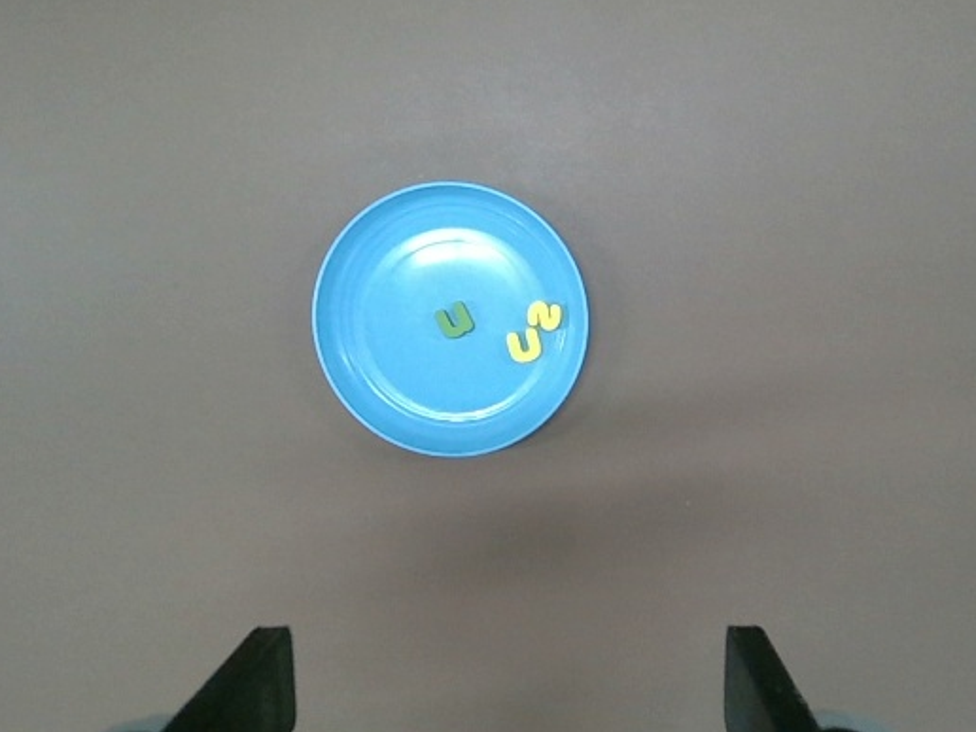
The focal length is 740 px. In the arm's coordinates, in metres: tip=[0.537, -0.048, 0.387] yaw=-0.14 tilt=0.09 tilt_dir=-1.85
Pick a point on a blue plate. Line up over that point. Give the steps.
Blue plate: pixel (449, 299)
Spot straight below the gripper: (550, 359)
Offset right in the picture ~ -0.074 m
Offset up in the picture ~ 0.045 m
Picture right, in the arm's axes = (cos(yaw), sin(yaw)) = (cos(-0.14), sin(-0.14)) = (0.990, -0.140)
Picture up, in the arm's axes = (-sin(yaw), cos(yaw)) = (0.140, 0.990)
Move = offset right * picture right + offset up * picture up = -0.074 * (0.990, -0.140) + 0.045 * (0.140, 0.990) = (-0.067, 0.055) m
Goal = tip + move = (0.537, -0.048) + (-0.067, 0.055) = (0.470, 0.007) m
Distance to move = sqrt((-0.067)**2 + 0.055**2) = 0.087 m
Lined up before the move (within 0.02 m)? 0.087 >= 0.02, so no
